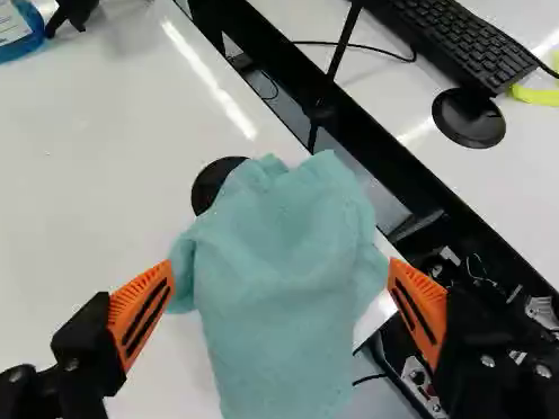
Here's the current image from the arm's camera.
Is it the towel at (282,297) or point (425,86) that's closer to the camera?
The towel at (282,297).
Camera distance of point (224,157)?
0.298 m.
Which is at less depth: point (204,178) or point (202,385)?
Point (202,385).
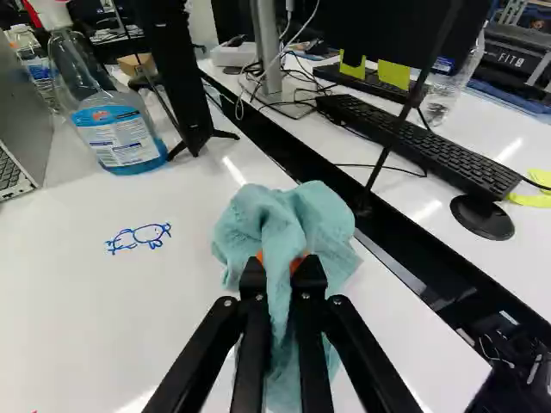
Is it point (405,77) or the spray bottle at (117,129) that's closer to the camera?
The spray bottle at (117,129).
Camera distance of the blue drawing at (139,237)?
0.292 m.
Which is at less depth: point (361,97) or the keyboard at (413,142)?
The keyboard at (413,142).
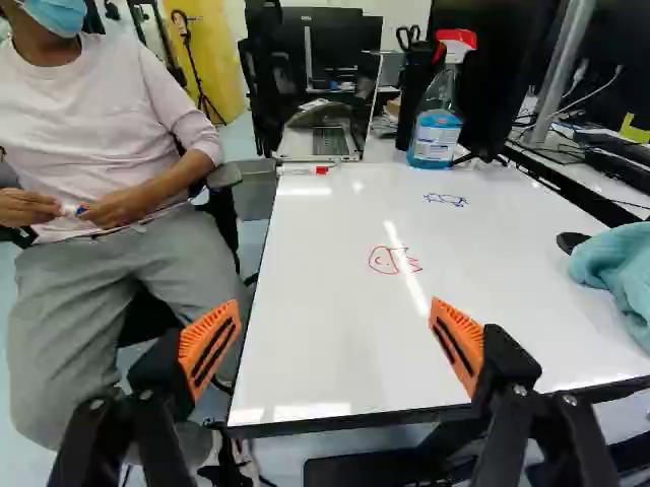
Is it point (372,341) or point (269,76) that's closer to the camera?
Point (372,341).
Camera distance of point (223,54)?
3.453 m.
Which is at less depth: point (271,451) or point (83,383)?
Point (83,383).
